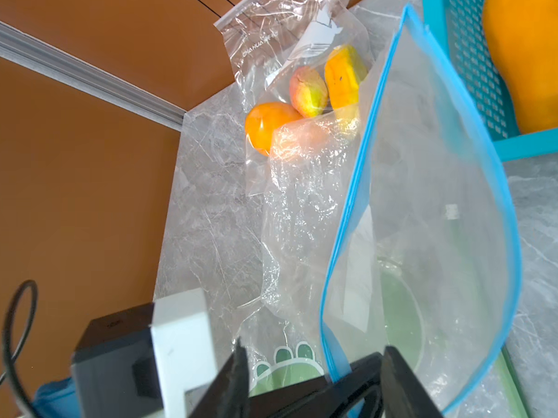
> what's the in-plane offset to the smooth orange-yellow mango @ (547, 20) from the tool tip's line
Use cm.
17.4 right; 8.9 up
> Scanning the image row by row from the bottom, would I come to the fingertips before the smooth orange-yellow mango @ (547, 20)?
yes
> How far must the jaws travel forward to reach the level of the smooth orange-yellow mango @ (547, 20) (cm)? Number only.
20.1
